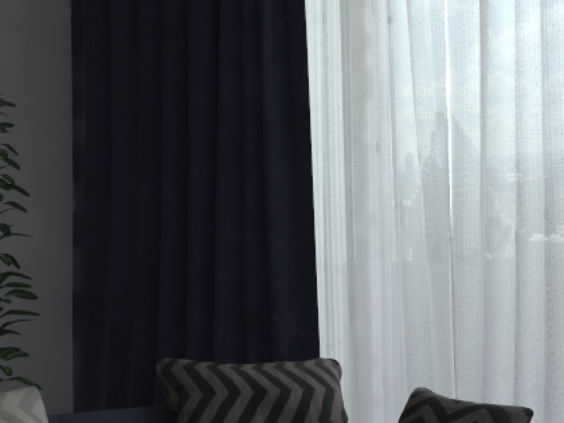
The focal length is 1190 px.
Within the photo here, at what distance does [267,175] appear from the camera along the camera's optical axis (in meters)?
4.74

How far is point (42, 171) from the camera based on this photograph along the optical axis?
5630 mm

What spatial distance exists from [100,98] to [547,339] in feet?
8.51

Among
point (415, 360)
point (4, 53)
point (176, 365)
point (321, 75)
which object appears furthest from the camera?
point (4, 53)

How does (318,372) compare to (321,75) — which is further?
(321,75)

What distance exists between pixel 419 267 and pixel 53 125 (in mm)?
2184

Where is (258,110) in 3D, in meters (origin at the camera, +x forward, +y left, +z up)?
(4.88, 0.10, 0.41)

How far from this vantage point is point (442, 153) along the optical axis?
4.26 meters

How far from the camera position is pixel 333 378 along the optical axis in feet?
12.1

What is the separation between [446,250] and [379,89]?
667 millimetres

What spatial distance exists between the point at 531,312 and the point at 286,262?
1.06m

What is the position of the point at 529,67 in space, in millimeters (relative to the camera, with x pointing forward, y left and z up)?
(4043, -817, 479)

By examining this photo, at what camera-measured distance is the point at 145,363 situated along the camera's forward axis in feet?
17.4

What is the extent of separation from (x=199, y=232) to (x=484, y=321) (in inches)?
56.2

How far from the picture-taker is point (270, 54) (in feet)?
15.7

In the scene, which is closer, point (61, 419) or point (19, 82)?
point (61, 419)

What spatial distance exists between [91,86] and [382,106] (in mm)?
1736

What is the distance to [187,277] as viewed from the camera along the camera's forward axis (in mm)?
5178

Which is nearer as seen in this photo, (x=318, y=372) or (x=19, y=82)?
(x=318, y=372)

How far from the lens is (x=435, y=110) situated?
4299 mm

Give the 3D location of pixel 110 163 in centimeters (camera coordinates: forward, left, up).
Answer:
(559, 81, 23)

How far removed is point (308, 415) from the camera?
3.53 m

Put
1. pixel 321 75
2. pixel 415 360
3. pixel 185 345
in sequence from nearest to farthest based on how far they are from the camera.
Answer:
pixel 415 360, pixel 321 75, pixel 185 345
